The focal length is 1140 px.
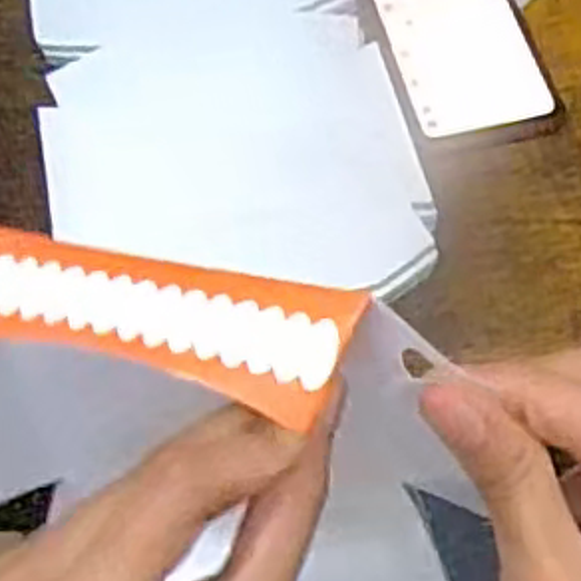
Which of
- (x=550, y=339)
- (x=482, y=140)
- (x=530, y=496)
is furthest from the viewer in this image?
(x=482, y=140)

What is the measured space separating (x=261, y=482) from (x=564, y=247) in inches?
13.80

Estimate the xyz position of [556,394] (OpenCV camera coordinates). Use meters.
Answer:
(0.059, 0.023, 0.255)

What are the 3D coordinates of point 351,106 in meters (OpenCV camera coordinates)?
(0.031, -0.095, 0.588)

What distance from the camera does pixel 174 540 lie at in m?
0.235

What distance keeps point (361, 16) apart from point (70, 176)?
18.1cm

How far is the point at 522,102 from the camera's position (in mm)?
591

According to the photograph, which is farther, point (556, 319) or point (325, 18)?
point (325, 18)

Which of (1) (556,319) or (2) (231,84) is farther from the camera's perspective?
(2) (231,84)

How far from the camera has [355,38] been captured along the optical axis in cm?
61.2

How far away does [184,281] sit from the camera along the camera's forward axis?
26.4cm

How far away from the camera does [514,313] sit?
0.540m

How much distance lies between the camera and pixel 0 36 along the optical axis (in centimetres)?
63.5

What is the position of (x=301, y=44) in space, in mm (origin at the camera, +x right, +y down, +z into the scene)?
(6, -133, 612)

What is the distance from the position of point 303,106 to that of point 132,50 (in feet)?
0.336

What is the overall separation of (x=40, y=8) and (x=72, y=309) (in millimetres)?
414

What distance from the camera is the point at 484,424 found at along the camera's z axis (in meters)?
0.255

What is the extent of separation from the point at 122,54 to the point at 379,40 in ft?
0.457

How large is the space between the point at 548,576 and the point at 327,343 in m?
0.069

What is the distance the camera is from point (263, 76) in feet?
1.979

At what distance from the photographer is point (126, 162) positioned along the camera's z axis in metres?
0.577

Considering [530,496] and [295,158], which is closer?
[530,496]

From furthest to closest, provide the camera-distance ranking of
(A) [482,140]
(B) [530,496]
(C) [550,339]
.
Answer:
(A) [482,140] > (C) [550,339] > (B) [530,496]
